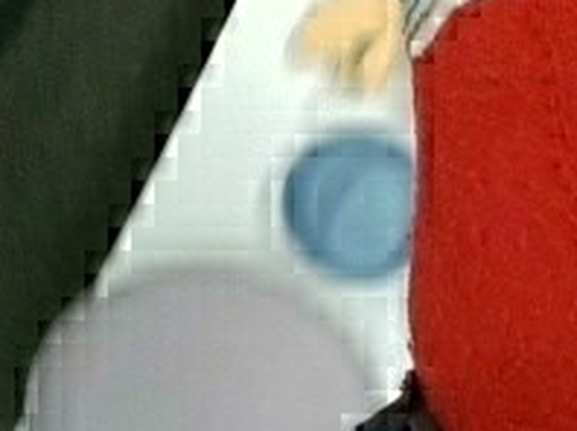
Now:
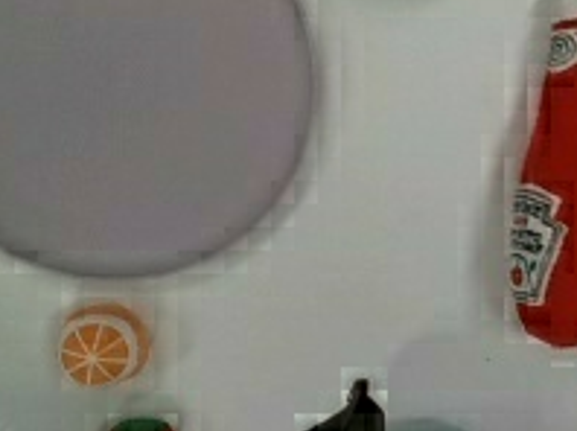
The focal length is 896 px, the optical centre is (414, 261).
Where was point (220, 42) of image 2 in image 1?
out of view
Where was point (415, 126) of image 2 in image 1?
out of view
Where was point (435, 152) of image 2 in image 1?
out of view
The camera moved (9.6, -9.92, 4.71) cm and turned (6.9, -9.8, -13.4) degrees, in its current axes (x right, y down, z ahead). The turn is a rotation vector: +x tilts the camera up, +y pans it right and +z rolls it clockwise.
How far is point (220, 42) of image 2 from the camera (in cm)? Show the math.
Same point in image 1: out of view, so can't triangulate
Depth ≈ 48.3 cm
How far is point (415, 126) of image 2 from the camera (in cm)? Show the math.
Same point in image 1: out of view, so can't triangulate
Depth ≈ 50.7 cm
